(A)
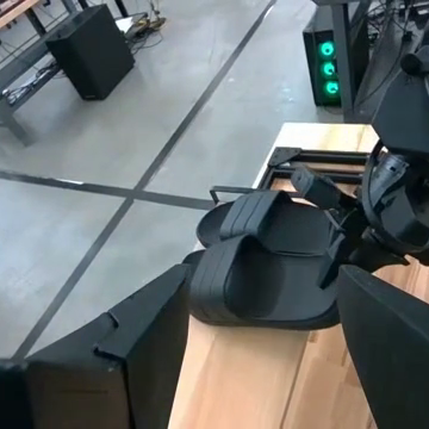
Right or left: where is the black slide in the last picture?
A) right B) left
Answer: A
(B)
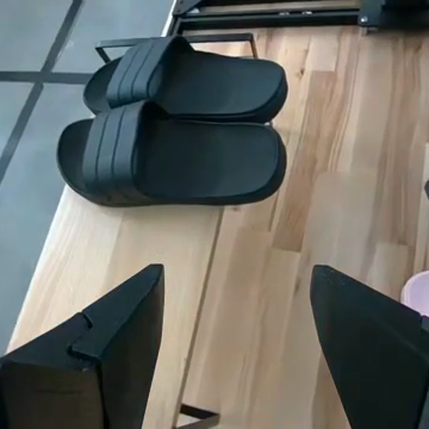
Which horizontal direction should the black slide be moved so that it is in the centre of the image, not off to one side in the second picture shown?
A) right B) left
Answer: A
